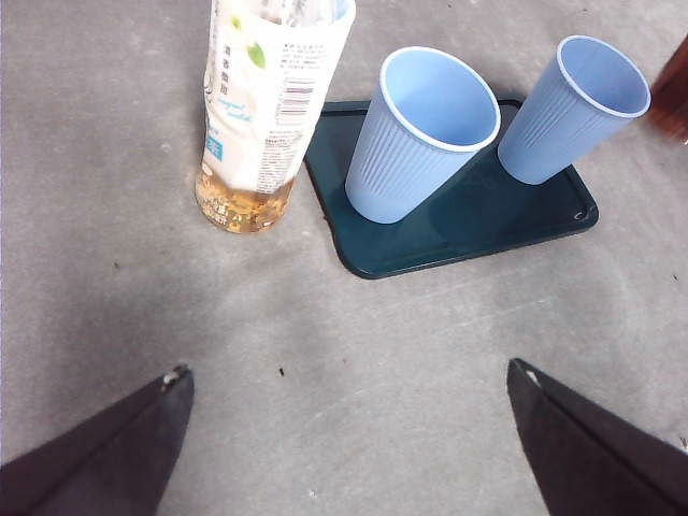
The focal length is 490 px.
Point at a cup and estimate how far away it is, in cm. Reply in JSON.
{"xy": [433, 112], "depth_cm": 35.6}
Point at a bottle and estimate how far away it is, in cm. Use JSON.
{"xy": [273, 48], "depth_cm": 21.6}
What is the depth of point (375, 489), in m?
0.309
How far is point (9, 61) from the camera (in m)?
0.368
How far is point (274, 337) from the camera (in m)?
0.334
